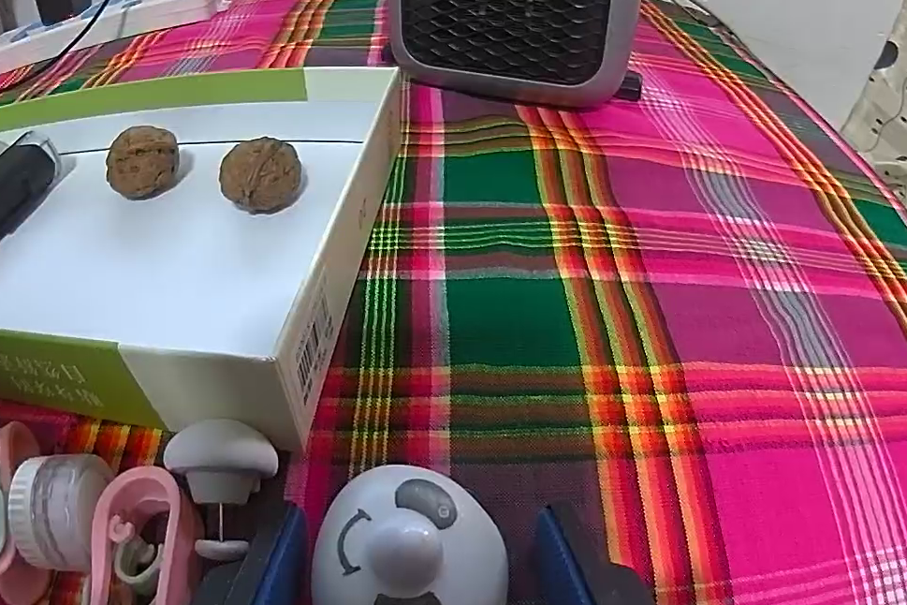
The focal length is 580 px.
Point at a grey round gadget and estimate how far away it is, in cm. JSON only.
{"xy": [412, 561], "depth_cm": 9.6}
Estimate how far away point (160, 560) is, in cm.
10.8
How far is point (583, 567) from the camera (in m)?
0.092
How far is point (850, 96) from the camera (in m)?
0.475
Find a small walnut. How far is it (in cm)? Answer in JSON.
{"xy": [261, 172], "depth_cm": 18.3}
